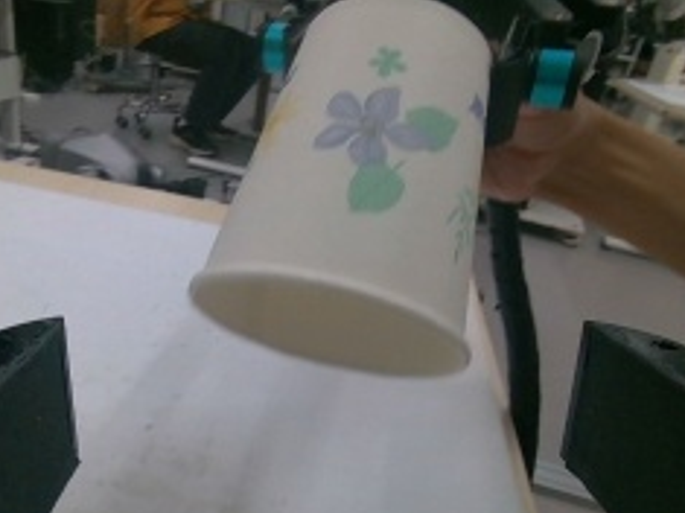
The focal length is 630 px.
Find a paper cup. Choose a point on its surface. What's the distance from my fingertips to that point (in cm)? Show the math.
Where the fingertips would meet: at (316, 388), depth ~ 11.4 cm
Paper cup: at (333, 278), depth ~ 12.8 cm
Ahead = object depth - fingertip depth = 12.8 - 11.4 = 1.4 cm
Right of the fingertips ~ 0.5 cm
Down from the fingertips ~ -2.1 cm
Straight-line distance = sqrt(ahead**2 + right**2 + down**2) = sqrt(1.4**2 + 0.5**2 + (-2.1)**2) = 2.6 cm
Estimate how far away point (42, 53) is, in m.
3.454
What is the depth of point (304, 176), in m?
0.140
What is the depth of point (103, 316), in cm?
42.8
